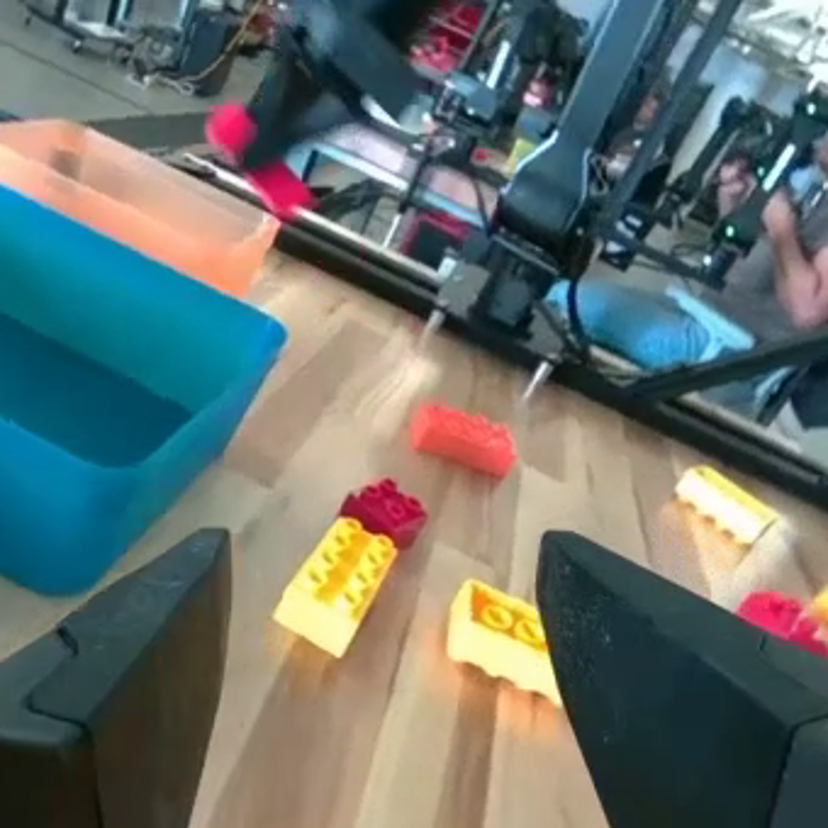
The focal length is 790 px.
- Can you tell me how I should move the hand, sideways, vertically and forward or back, to get to the yellow block @ (329, 595)? A rough figure will do.
- 1 centimeter to the left, 11 centimeters down and 18 centimeters forward.
- Which is closer to the hand's fingertips, the orange block @ (459, 437) or the red block @ (378, 507)?
- The red block.
